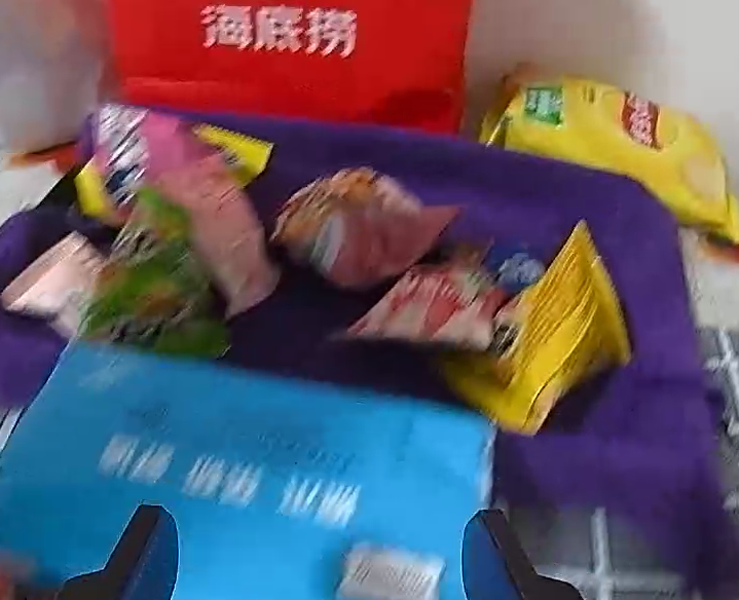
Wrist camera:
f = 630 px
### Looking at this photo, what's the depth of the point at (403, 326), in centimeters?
I'd say 26.3 cm.

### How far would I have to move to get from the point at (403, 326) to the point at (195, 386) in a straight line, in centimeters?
That's roughly 9.8 cm.

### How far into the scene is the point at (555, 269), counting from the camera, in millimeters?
I'd estimate 253 mm.

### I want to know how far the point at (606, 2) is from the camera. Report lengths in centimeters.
Roughly 41.1 cm.

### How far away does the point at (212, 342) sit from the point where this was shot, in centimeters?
Maybe 26.9 cm.

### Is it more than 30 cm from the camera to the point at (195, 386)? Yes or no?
no

